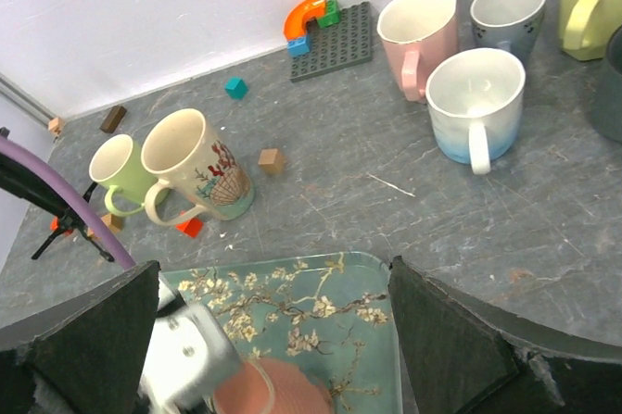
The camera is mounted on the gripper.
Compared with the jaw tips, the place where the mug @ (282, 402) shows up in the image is lower.
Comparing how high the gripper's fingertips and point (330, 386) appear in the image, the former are higher.
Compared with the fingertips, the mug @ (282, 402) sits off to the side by 0.2 inches right.
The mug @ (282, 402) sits 11.6 inches from the camera.
